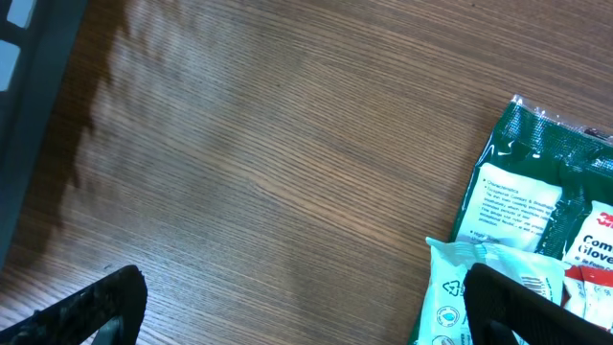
| hand lateral shift for the package at column 534, row 269 | 14 centimeters right |
| jaw tips to the package at column 534, row 269 forward along the tool axis | 7 centimeters |
